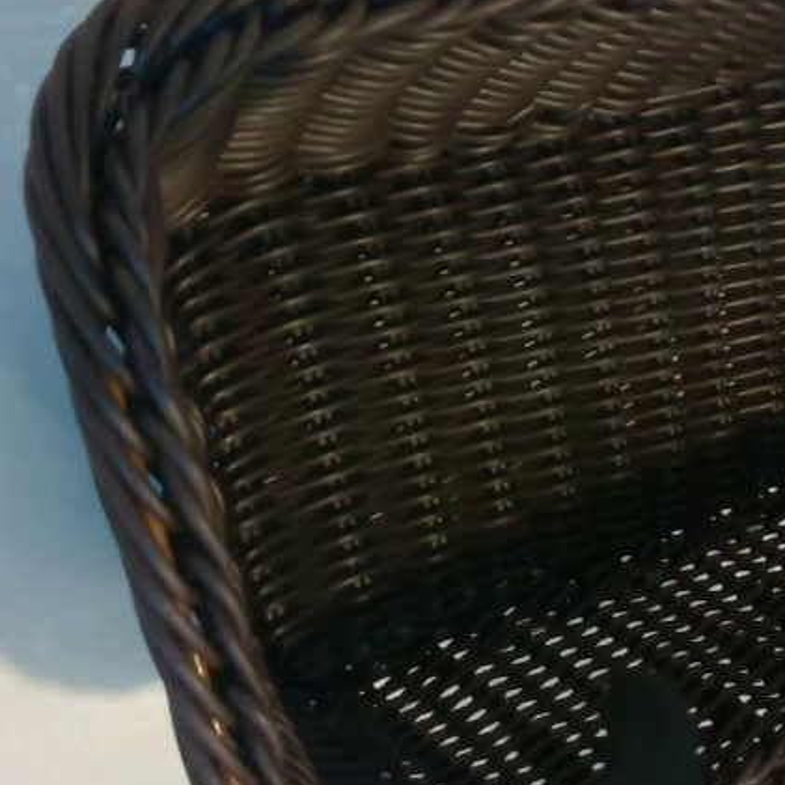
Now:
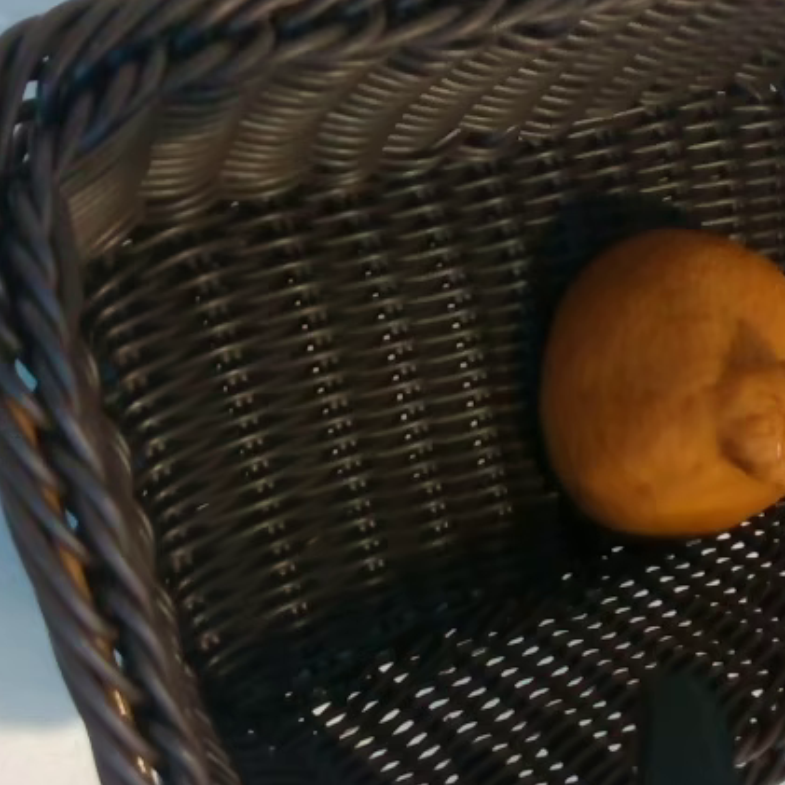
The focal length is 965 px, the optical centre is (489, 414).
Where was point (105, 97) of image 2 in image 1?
[201, 65]
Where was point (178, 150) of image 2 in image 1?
[259, 122]
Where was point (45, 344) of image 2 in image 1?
[137, 310]
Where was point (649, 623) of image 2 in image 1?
[710, 607]
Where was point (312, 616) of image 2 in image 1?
[374, 590]
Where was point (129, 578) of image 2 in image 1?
[211, 543]
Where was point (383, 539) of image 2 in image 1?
[446, 516]
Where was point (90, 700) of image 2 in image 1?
[170, 662]
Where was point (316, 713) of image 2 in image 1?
[376, 686]
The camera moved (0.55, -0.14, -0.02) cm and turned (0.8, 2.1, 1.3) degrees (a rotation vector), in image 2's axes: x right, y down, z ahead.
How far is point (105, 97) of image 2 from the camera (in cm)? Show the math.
Match in image 1: (201, 65)
Lens distortion: small
With the camera's turn undone = (201, 65) rotated by (-0.8, -2.1, -1.3) degrees = (156, 83)
Parallax in x = 156 - 105 = 51 px
Pixels from centre = 156 - 489 = -333 px
Depth = (focal length * move right - pixels from centre * move ahead) / parallax = (965 * 0.55 - (-333) * (-0.02)) / 51 = (530.75 - 6.66) / 51 = 524.09 / 51 = 10.3 cm
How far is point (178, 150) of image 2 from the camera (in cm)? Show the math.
Match in image 1: (259, 122)
Lens distortion: small
With the camera's turn undone = (259, 122) rotated by (-0.8, -2.1, -1.3) degrees = (216, 140)
Parallax in x = 216 - 178 = 38 px
Pixels from centre = 216 - 489 = -273 px
Depth = (focal length * move right - pixels from centre * move ahead) / parallax = (965 * 0.55 - (-273) * (-0.02)) / 38 = (530.75 - 5.46) / 38 = 525.29 / 38 = 13.8 cm
